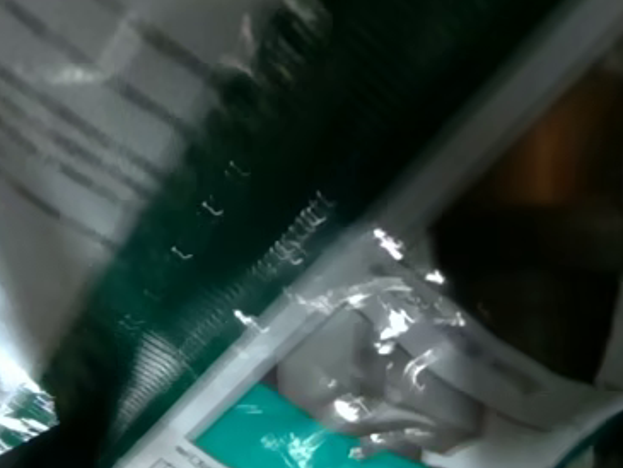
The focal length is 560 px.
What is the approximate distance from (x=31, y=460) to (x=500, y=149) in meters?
0.079

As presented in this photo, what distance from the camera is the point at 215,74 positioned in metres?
0.064

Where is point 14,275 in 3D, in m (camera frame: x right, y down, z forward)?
(-0.043, 0.006, 0.083)

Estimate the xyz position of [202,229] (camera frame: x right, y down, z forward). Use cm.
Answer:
(-1.4, 0.0, 7.4)

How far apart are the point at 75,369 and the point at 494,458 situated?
6.9 centimetres

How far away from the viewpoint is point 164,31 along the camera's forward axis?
2.48 inches

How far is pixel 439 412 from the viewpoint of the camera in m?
0.083

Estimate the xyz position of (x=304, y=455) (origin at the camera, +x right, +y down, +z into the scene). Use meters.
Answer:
(-0.001, 0.037, 0.092)

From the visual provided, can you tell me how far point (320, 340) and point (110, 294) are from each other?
0.103 feet

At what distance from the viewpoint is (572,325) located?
7.3cm

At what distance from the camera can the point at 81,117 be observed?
6.9 cm

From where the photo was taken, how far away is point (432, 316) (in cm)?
7.5

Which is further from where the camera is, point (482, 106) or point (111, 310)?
point (111, 310)

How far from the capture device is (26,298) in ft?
0.277

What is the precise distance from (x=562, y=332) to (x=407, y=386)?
2.4 centimetres

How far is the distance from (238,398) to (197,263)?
0.082ft

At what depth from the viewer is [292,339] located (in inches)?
3.17

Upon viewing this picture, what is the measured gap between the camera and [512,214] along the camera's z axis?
67mm

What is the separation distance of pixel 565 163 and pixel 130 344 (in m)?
0.066

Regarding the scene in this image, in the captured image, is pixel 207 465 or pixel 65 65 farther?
pixel 207 465

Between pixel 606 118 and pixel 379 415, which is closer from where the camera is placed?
pixel 606 118
